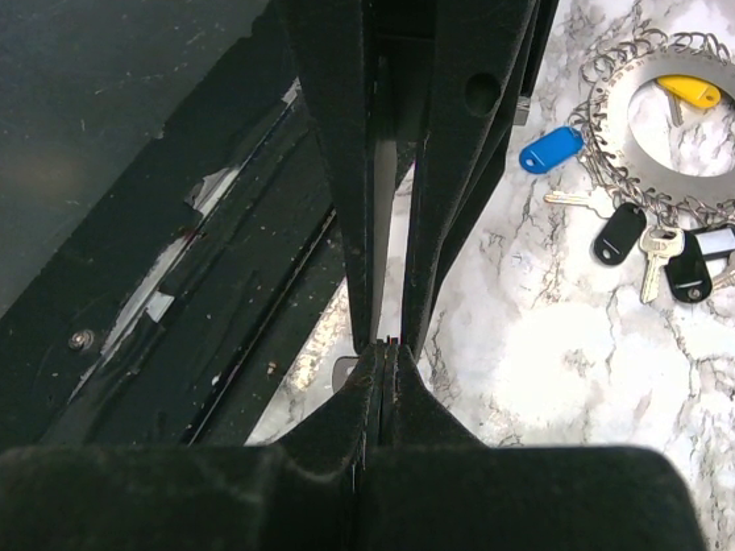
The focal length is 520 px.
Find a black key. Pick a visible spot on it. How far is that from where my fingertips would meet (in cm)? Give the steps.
Where the fingertips would meet: pixel (388, 357), depth ≈ 14.9 cm
Black key: pixel (623, 227), depth ≈ 32.1 cm
Forward = object depth - fingertip depth = 32.1 - 14.9 = 17.2 cm
Right of the fingertips ≈ 14.0 cm
Down from the fingertips ≈ -5.8 cm
Total distance = √(forward² + right² + down²) = √(17.2² + 14.0² + (-5.8)²) = 22.9 cm
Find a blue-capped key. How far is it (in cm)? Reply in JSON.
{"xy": [561, 144], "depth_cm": 34.4}
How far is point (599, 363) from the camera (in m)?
0.291
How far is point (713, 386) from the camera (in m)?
0.290
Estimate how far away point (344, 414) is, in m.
0.095
